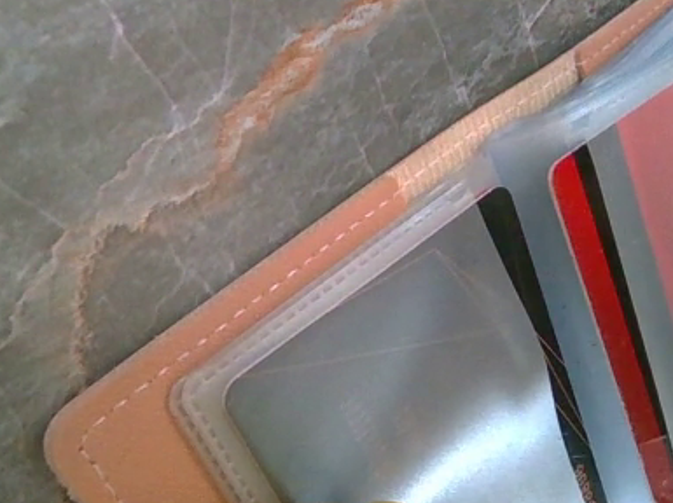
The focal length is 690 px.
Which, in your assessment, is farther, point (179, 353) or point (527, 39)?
point (527, 39)

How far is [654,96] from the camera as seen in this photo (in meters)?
0.111

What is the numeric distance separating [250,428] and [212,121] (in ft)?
0.127

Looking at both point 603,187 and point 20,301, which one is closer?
point 20,301

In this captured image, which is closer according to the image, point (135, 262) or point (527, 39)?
point (135, 262)

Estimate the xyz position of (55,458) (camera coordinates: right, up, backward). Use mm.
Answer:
(-33, -24, -78)

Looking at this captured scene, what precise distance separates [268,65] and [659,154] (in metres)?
0.066

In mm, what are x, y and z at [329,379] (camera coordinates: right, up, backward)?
(-1, -17, -90)

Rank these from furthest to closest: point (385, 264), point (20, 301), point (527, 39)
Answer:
point (527, 39), point (385, 264), point (20, 301)

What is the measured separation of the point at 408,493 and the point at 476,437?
14 millimetres

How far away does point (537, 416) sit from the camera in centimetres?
11.0

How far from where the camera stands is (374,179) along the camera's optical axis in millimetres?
102

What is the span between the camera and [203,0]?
8.3cm

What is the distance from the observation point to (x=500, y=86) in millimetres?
115

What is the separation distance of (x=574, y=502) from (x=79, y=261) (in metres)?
0.091

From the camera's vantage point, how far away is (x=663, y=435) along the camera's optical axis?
0.387 feet

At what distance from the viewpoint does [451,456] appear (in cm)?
10.1

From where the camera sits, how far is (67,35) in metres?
0.074

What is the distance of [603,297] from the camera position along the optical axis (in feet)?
0.357

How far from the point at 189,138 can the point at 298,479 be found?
0.046 metres

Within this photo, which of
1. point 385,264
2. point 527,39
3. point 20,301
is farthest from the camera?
point 527,39

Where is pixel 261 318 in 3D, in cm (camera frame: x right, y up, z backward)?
(-1.0, -0.9, -9.0)

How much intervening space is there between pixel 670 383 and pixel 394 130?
6.6 cm
